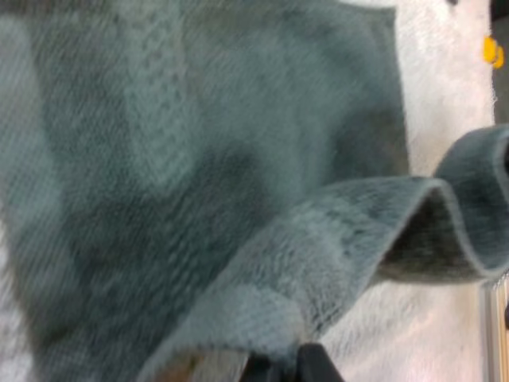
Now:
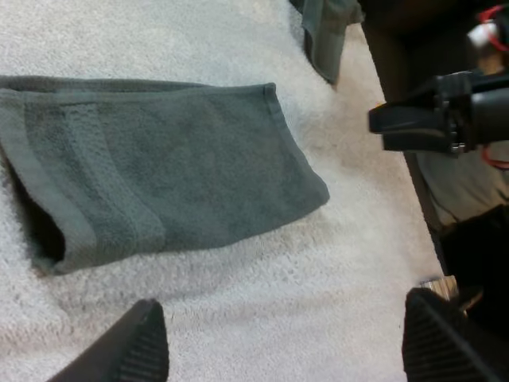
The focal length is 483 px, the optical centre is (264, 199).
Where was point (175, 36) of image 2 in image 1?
out of view
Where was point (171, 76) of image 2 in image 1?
out of view
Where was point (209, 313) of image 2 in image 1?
out of view
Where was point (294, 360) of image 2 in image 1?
out of view
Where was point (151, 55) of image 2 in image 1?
out of view
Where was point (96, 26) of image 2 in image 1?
out of view
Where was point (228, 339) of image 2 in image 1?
out of view
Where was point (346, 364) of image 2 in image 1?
out of view
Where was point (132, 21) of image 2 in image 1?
out of view
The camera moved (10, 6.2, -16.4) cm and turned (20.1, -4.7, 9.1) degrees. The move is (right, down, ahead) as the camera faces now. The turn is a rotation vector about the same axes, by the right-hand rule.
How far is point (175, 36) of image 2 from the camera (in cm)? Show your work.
Same point in image 1: out of view, so can't triangulate
Depth by eye ≈ 38.0 cm
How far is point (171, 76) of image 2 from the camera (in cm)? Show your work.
Same point in image 1: out of view, so can't triangulate
Depth by eye ≈ 36.4 cm
